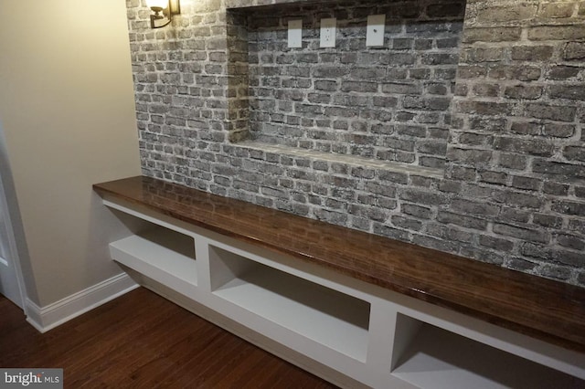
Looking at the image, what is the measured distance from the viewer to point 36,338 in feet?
7.67

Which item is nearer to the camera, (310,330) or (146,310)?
(310,330)

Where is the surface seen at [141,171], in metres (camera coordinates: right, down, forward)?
(-1.20, -0.18, 2.92)

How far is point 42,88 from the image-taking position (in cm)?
220

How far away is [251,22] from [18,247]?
2.07 metres

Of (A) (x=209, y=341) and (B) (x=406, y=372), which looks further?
(A) (x=209, y=341)

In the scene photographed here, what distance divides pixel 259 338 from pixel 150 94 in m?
1.85

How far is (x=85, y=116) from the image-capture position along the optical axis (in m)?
2.46

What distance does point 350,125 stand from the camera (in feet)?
6.83

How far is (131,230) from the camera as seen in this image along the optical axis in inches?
114

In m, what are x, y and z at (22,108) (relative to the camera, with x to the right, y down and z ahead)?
(-1.56, -0.50, 2.13)

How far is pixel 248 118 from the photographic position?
97.0 inches

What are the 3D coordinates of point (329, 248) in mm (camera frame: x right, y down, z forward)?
(172, 253, 1721)

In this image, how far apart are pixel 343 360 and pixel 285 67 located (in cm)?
166

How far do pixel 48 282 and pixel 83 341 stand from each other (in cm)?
46

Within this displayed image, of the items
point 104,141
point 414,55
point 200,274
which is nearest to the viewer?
point 414,55

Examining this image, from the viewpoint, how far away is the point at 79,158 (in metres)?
2.47

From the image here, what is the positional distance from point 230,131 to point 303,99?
50 centimetres

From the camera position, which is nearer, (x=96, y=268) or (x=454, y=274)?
(x=454, y=274)

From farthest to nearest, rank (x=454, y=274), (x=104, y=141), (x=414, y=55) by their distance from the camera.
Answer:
(x=104, y=141) → (x=414, y=55) → (x=454, y=274)

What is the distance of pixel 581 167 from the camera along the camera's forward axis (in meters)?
1.35

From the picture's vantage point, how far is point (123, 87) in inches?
106

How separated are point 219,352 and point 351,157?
141cm
